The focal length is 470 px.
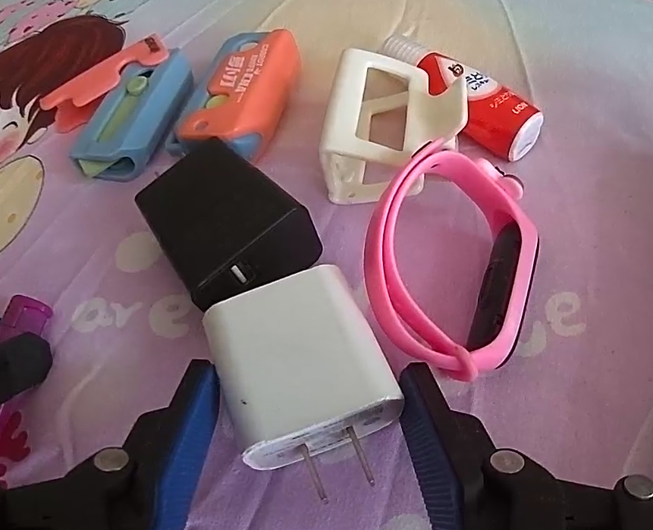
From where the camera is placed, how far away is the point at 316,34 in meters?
0.21

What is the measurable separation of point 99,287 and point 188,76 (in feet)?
0.34

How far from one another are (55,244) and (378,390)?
146mm

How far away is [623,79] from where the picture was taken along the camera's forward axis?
0.570 feet

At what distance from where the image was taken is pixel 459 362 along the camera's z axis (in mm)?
114

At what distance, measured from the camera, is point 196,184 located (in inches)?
5.64

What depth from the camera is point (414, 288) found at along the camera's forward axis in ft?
0.47

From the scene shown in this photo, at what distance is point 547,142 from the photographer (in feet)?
0.53

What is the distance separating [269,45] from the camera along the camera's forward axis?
183 millimetres

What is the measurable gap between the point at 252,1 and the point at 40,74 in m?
0.14

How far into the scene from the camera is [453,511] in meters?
0.07

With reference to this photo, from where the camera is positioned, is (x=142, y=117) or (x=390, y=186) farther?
(x=142, y=117)

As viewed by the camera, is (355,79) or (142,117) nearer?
(355,79)

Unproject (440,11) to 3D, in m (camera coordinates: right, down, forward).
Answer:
(0.060, -0.129, 0.210)

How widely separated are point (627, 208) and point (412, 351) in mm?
101

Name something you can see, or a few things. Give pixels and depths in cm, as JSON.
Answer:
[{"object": "white charger", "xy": [305, 372], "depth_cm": 10.9}, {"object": "pink watch", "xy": [455, 267], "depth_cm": 14.4}, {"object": "cream holder", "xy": [383, 123], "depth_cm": 15.5}, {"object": "red tube", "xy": [491, 105], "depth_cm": 15.4}, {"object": "black charger", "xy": [229, 222], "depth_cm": 13.2}]

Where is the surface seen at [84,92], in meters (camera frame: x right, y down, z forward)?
(-0.114, -0.082, 0.189)

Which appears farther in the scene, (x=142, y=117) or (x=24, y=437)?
(x=142, y=117)
